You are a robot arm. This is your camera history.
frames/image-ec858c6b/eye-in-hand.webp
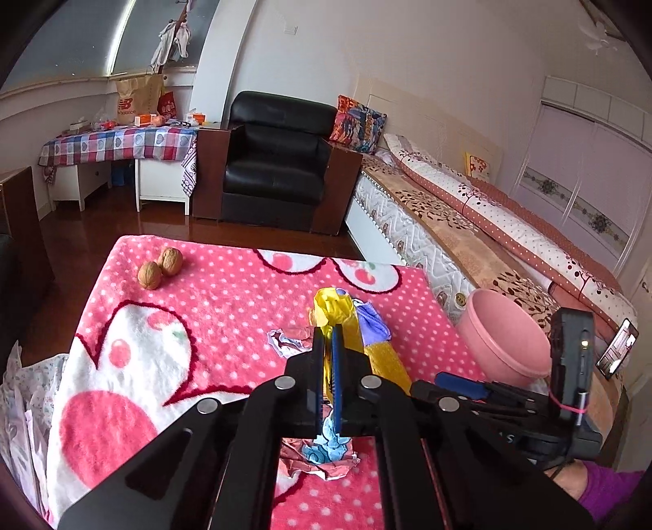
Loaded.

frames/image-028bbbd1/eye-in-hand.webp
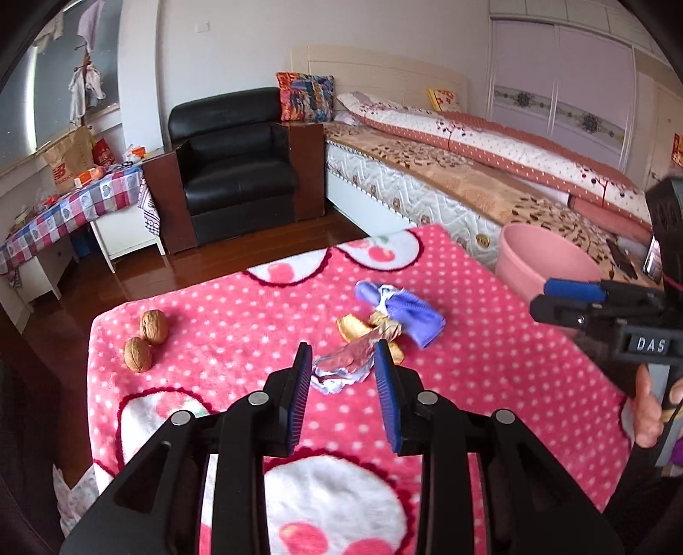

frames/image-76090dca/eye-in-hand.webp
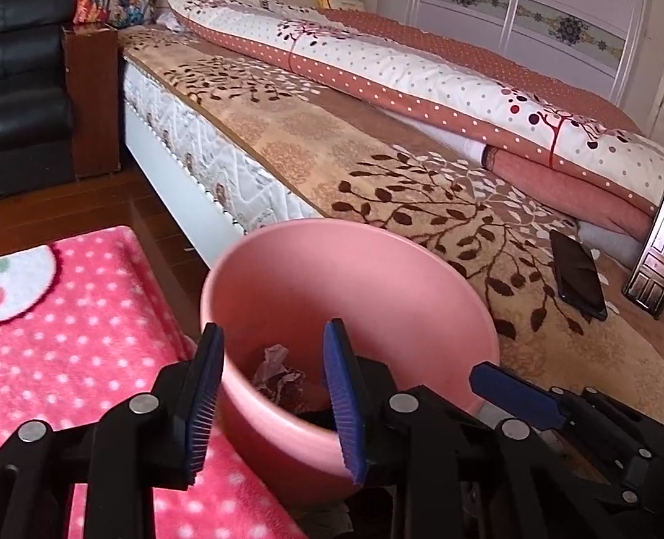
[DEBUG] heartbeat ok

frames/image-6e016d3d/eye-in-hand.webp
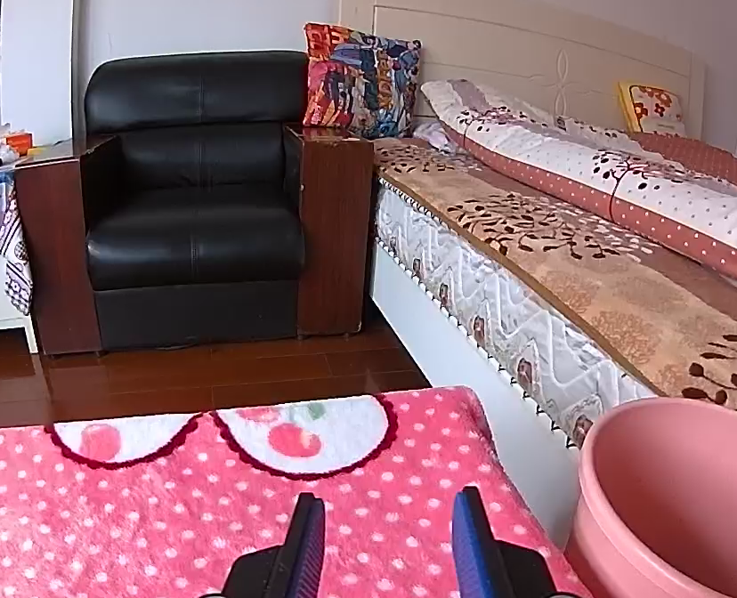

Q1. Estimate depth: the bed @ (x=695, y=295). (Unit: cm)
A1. approximately 62.9 cm

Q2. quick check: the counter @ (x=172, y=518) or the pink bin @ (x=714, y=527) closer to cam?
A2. the counter

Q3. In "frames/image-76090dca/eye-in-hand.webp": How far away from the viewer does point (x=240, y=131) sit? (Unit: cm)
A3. approximately 57.4 cm

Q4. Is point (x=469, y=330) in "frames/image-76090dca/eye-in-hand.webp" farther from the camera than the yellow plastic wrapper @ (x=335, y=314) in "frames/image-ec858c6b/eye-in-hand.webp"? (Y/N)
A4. Y

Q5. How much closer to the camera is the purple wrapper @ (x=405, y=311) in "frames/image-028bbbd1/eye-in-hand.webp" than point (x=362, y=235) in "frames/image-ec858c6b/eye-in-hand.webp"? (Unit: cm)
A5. 106.5 cm

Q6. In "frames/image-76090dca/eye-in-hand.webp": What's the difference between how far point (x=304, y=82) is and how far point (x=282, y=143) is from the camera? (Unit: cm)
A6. approximately 22.6 cm

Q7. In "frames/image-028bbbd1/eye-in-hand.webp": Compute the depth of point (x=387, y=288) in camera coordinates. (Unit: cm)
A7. approximately 27.5 cm

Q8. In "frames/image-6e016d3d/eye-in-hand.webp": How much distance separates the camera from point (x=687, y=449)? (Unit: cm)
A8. approximately 37.4 cm

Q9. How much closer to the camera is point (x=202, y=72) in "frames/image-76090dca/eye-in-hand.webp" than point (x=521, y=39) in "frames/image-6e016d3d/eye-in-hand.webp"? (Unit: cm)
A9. 115.4 cm

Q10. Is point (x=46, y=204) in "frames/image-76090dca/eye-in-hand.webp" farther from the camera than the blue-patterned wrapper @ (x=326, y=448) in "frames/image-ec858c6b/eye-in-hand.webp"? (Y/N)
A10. Y

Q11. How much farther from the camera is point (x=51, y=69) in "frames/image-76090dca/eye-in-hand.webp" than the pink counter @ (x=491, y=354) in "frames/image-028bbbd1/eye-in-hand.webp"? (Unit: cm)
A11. 77.9 cm

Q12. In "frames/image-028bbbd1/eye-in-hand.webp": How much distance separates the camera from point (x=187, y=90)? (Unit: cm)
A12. approximately 116.8 cm

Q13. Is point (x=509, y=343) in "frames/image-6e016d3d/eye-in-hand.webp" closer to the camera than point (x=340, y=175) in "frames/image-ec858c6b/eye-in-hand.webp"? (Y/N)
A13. Y

